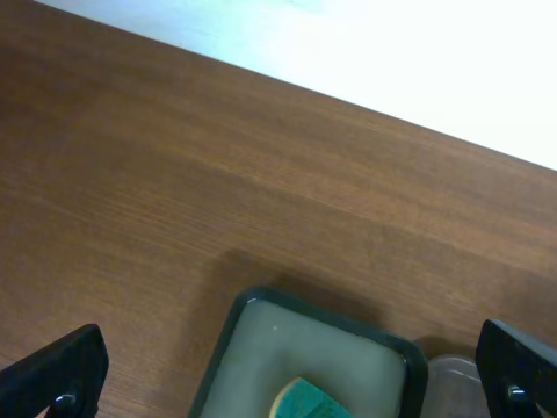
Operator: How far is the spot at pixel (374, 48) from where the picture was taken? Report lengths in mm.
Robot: 411mm.
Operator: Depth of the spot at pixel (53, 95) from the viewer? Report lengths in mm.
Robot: 471mm.
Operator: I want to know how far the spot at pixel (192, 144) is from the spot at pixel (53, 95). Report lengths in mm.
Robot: 183mm.
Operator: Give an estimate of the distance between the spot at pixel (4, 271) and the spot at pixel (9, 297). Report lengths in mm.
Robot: 29mm.
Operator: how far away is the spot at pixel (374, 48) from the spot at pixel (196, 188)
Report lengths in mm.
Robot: 253mm.
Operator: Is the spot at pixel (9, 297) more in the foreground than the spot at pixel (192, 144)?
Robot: Yep.
